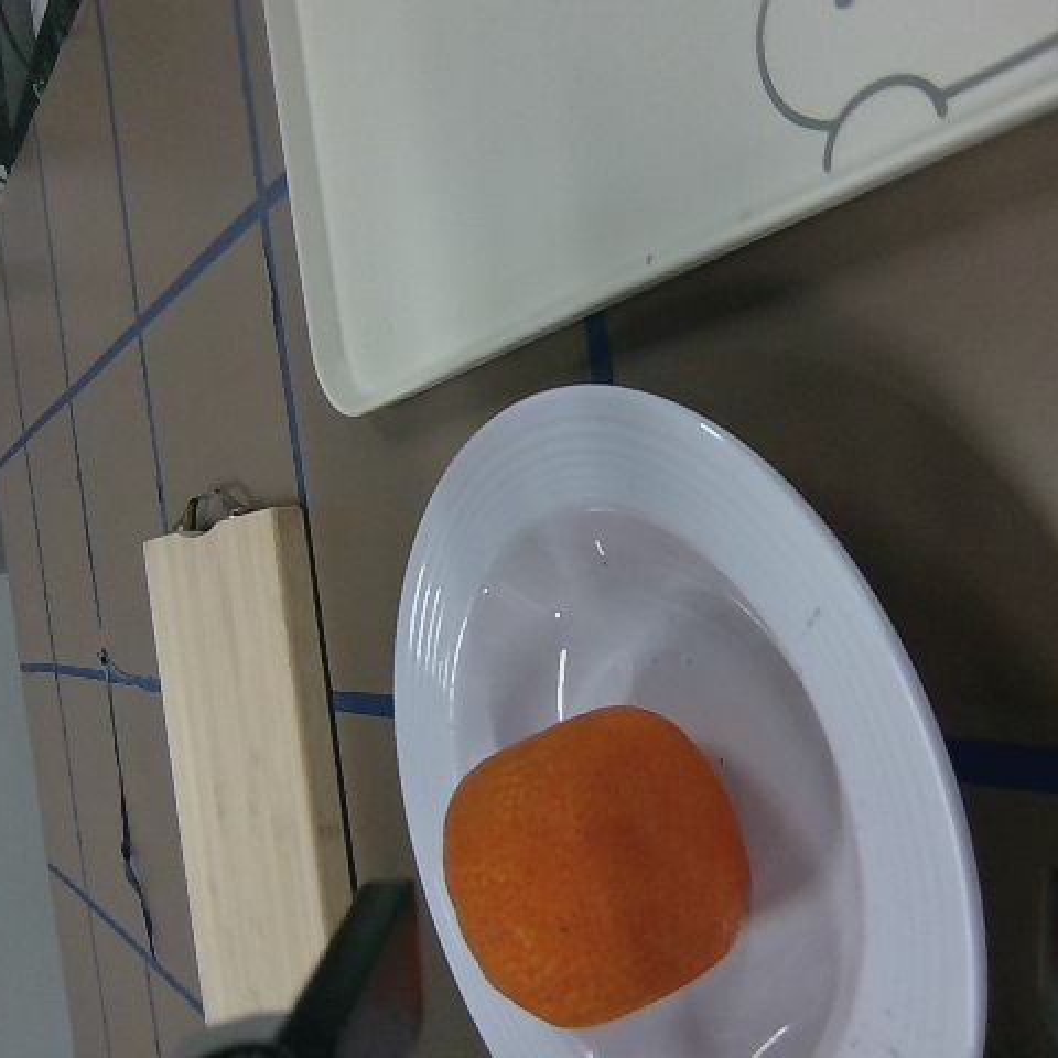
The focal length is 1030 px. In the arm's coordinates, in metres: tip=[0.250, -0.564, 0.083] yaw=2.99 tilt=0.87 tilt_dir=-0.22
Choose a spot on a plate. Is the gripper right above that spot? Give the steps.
Plate: at (907, 750)
Going straight down, the gripper lands at: (903, 827)
Offset right in the image ~ 0.003 m
Offset up in the image ~ 0.016 m
Image right, in the arm's axes = (cos(yaw), sin(yaw)) = (cos(2.99), sin(2.99)) = (-0.989, 0.151)
Image up, in the arm's axes = (-sin(yaw), cos(yaw)) = (-0.151, -0.989)
Move = offset right * image right + offset up * image up = 0.003 * (-0.989, 0.151) + 0.016 * (-0.151, -0.989) = (-0.005, -0.015) m
New position = tip + move = (0.250, -0.564) + (-0.005, -0.015) = (0.245, -0.579) m
Length of the move = sqrt((-0.005)**2 + (-0.015)**2) = 0.016 m
Lined up (within 0.02 m)? 0.016 < 0.02, so yes
